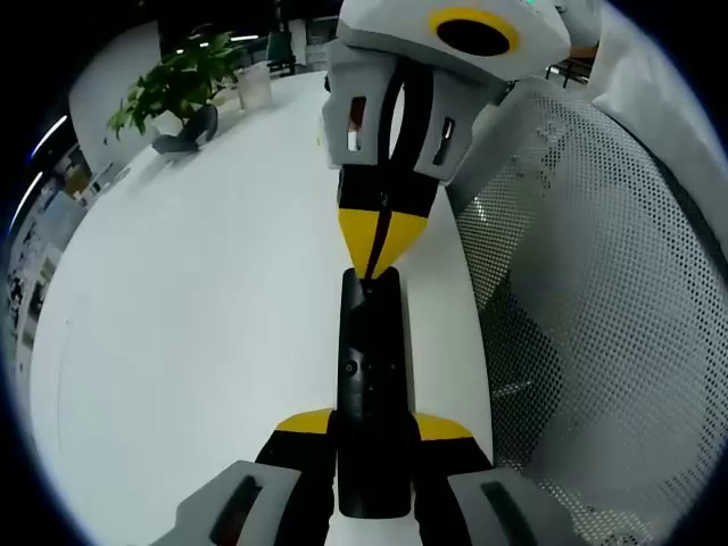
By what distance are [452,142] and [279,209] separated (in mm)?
179

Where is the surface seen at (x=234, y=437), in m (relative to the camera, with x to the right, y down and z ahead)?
(-0.092, 0.095, 0.116)

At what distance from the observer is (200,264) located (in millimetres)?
185

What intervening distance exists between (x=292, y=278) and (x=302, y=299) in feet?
0.071

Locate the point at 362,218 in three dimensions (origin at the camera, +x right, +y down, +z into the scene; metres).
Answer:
(-0.007, -0.038, 0.124)

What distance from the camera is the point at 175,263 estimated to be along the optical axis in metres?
0.186

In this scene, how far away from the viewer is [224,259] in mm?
187

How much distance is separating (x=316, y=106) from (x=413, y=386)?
22.84 inches

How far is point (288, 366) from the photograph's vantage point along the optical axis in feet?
0.471

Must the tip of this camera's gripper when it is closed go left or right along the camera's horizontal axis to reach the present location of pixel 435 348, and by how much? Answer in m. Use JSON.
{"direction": "right", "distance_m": 0.041}

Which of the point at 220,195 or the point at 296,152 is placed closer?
the point at 220,195

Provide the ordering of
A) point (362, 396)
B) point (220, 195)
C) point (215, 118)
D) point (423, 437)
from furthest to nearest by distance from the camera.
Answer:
1. point (215, 118)
2. point (220, 195)
3. point (362, 396)
4. point (423, 437)

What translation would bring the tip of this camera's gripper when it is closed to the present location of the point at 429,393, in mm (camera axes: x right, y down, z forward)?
(35, 11, 11)

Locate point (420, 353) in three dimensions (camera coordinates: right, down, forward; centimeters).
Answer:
(2.8, 3.9, 14.8)

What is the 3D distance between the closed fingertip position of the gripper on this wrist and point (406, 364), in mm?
28

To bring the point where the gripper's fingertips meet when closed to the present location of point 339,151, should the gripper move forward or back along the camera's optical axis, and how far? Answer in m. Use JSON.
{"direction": "back", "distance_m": 0.025}

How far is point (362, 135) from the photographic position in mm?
96

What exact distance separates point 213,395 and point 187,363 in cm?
3.8

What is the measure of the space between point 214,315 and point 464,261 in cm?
20.6

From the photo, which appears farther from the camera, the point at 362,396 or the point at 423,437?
the point at 362,396

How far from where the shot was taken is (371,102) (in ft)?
0.278

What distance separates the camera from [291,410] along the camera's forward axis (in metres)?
0.129

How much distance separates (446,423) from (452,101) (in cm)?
15.1

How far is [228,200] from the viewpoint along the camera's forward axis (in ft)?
0.765

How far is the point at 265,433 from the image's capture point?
0.120 metres

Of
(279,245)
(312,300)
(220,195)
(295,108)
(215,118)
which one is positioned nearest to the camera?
(312,300)

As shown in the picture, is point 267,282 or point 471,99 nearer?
point 471,99
